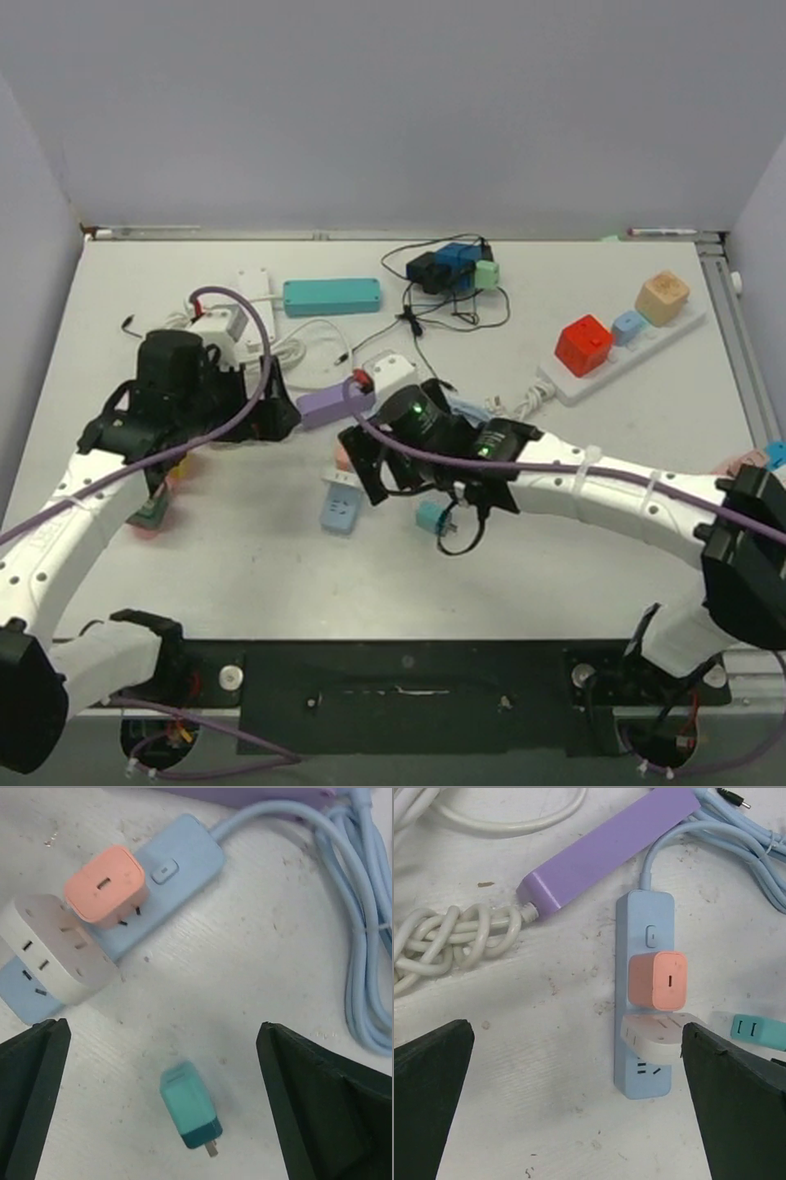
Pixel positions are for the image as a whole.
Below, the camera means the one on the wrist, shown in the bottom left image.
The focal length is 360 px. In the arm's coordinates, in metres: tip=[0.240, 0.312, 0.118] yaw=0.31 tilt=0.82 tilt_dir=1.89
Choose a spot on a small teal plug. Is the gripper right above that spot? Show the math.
Small teal plug: at (190, 1104)
Going straight down, the gripper lands at: (165, 1000)
Gap right in the image ≈ 0.016 m
Gap up in the image ≈ -0.062 m
Image right, in the arm's axes = (cos(yaw), sin(yaw)) = (cos(0.31), sin(0.31)) = (0.952, 0.305)
Image up, in the arm's axes = (-sin(yaw), cos(yaw)) = (-0.305, 0.952)
Move = gap right × image right + gap up × image up = 0.016 × (0.952, 0.305) + (-0.062) × (-0.305, 0.952) = (0.034, -0.054) m
New position = tip + move = (0.240, 0.312) + (0.034, -0.054) = (0.274, 0.258) m
Distance to move = √(0.034² + (-0.054)²) = 0.064 m
Lined up (within 0.02 m)? 0.064 ≥ 0.02, so no
